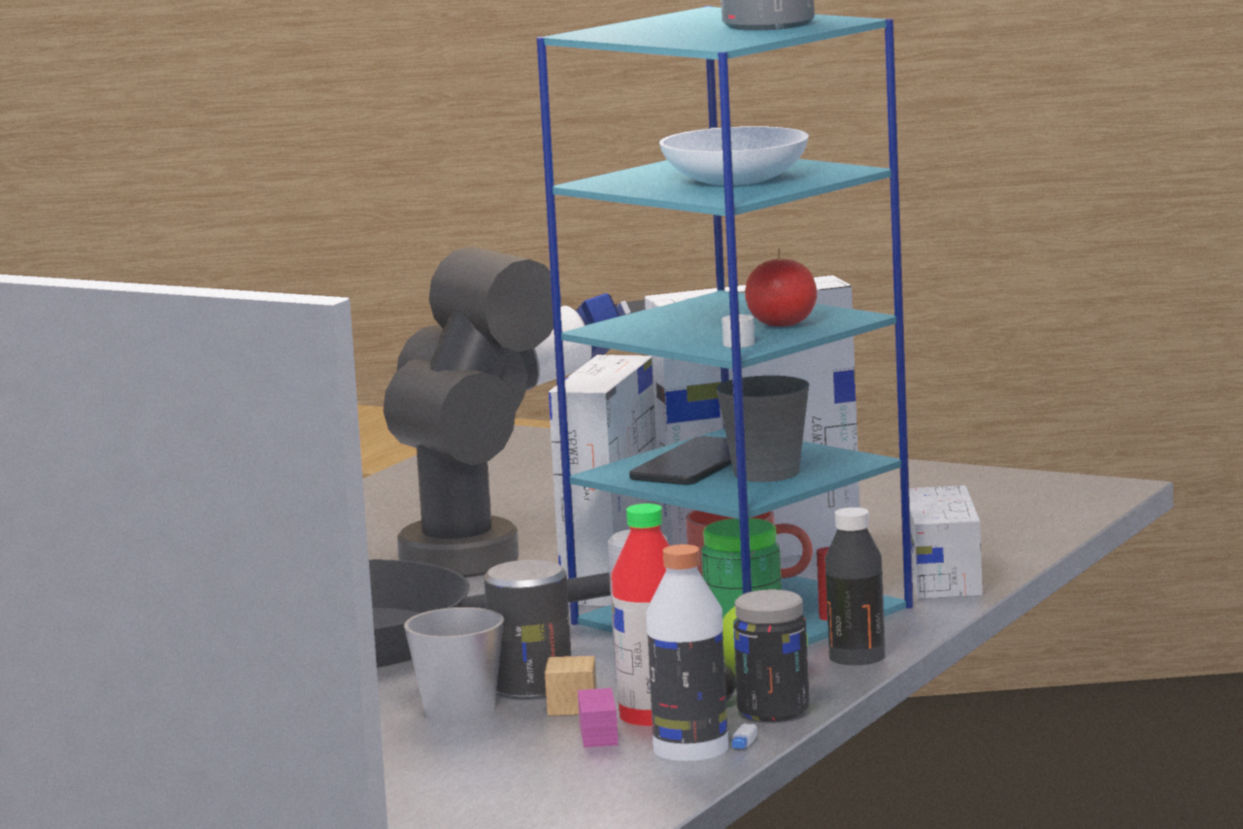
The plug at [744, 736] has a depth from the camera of 2.95 meters.
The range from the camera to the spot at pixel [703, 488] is 3.22 meters.
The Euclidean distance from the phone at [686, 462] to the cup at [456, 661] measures 0.36 meters.
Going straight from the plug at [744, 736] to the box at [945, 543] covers 0.46 meters.
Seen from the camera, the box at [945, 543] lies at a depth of 3.33 meters.
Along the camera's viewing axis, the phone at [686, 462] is 3.28 meters out.
